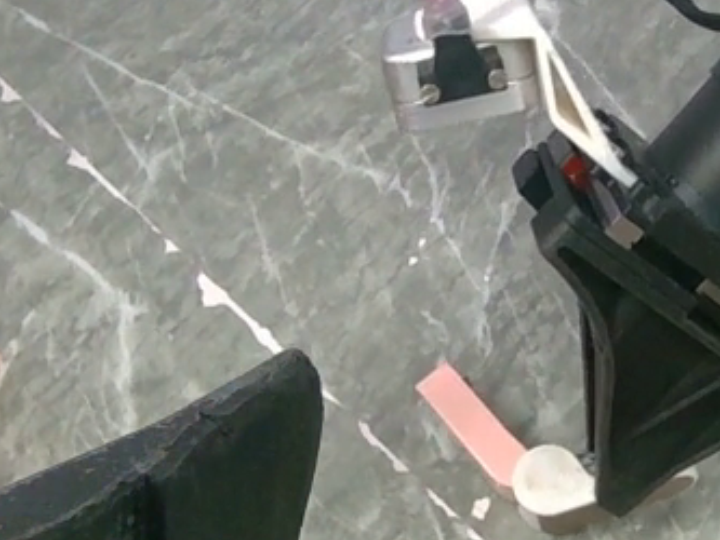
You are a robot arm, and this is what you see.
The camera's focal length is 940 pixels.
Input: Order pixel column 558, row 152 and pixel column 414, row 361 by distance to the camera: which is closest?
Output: Pixel column 558, row 152.
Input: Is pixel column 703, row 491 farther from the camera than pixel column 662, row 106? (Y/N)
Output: N.
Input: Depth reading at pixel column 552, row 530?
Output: ~33.4 centimetres.
